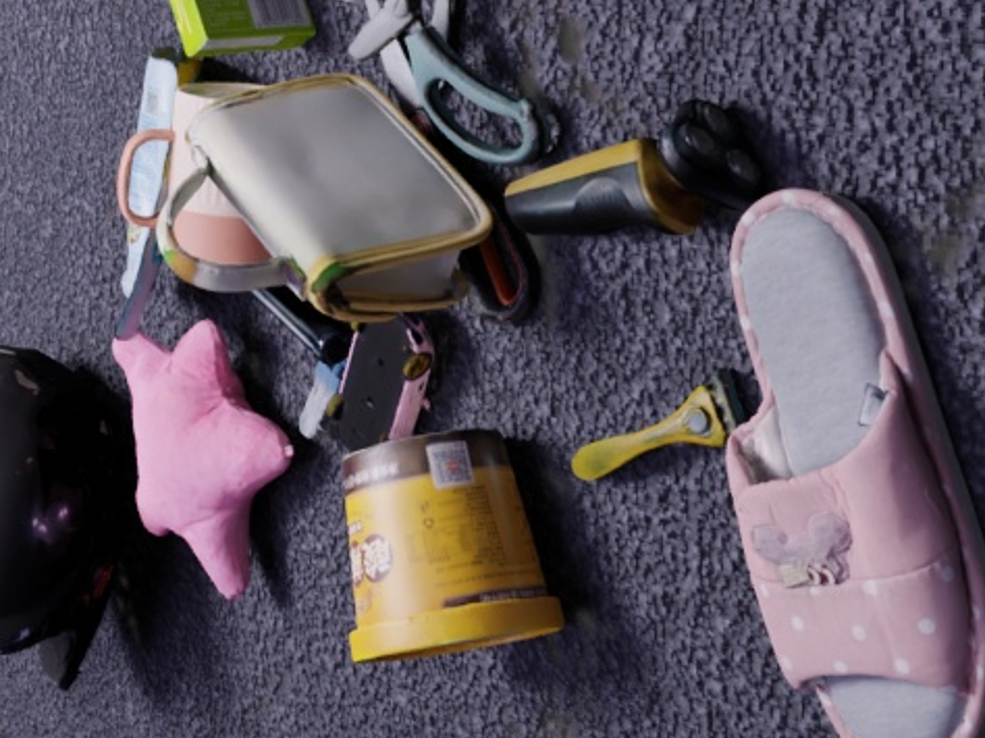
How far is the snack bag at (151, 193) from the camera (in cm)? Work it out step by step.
Opposite edges: (168, 54), (118, 338)
Actual size ≈ 19.5 cm
Apparent size = √((168 - 118)² + (338 - 54)²) = 288 px
Focal length ≈ 1910 px
Distance from the camera = focal length · actual size / apparent size = 1910 · 19.5 / 288 = 129.3 cm
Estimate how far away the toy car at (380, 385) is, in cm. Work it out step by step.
Opposite edges: (408, 316), (360, 450)
Actual size ≈ 8.5 cm
Apparent size = √((408 - 360)² + (450 - 316)²) = 142 px
Distance from the camera = focal length · actual size / apparent size = 1910 · 8.5 / 142 = 114.3 cm
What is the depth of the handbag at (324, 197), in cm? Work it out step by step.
Opposite edges: (155, 218), (496, 218)
Actual size ≈ 18.8 cm
Apparent size = 496 - 155 = 341 px
Distance from the camera = focal length · actual size / apparent size = 1910 · 18.8 / 341 = 105.3 cm
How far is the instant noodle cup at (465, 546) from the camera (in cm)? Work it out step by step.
Opposite edges: (452, 432), (452, 652)
Actual size ≈ 12.3 cm
Apparent size = 652 - 432 = 220 px
Distance from the camera = focal length · actual size / apparent size = 1910 · 12.3 / 220 = 106.8 cm
